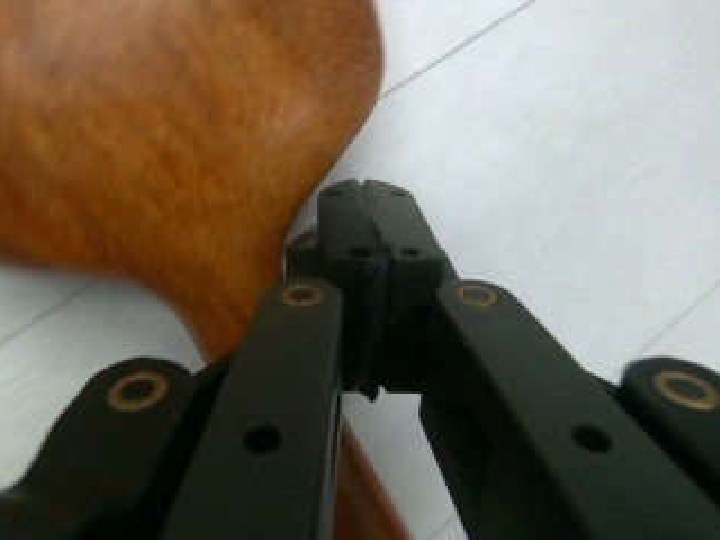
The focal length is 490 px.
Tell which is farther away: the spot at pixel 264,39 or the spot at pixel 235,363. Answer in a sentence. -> The spot at pixel 264,39 is farther.
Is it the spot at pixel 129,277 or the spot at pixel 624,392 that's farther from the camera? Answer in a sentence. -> The farther one is the spot at pixel 129,277.
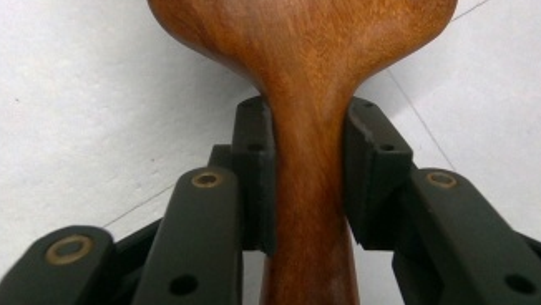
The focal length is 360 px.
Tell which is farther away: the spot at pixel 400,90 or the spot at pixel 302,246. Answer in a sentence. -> The spot at pixel 400,90 is farther.
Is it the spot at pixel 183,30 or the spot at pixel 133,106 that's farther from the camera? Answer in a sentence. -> The farther one is the spot at pixel 133,106.
